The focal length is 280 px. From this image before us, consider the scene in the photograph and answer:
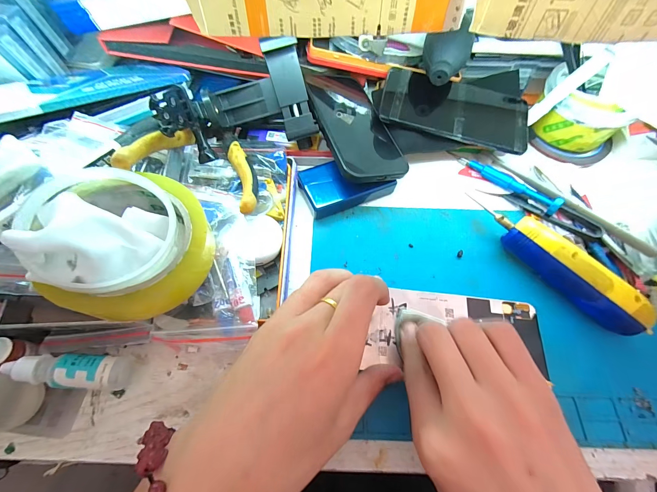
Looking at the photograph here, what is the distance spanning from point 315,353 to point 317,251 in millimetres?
126

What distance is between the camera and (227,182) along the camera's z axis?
275mm

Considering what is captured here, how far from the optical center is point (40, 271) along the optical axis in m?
0.164

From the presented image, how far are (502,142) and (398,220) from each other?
0.136m

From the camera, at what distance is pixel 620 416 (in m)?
0.210

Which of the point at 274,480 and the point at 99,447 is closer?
the point at 274,480

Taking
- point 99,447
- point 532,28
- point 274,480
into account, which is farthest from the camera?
point 99,447

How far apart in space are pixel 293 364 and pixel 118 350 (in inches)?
6.62

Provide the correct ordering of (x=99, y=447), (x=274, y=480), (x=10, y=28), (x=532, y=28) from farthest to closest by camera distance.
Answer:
(x=10, y=28), (x=99, y=447), (x=532, y=28), (x=274, y=480)

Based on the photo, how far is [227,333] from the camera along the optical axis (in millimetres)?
205

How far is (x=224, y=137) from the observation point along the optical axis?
0.290m

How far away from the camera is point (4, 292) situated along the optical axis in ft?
0.630

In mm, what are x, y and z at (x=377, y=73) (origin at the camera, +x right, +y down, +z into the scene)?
(54, -191, 313)

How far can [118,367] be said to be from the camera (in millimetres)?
203

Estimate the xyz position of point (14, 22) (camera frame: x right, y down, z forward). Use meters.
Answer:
(-0.298, -0.213, 0.270)

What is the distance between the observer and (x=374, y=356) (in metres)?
0.225

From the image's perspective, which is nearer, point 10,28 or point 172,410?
point 172,410

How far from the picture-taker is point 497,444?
13.6 centimetres

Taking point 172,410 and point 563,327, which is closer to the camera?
point 172,410

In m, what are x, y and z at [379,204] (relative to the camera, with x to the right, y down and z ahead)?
(0.052, -0.042, 0.291)

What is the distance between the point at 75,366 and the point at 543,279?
14.31 inches

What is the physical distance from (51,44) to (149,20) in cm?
11.6
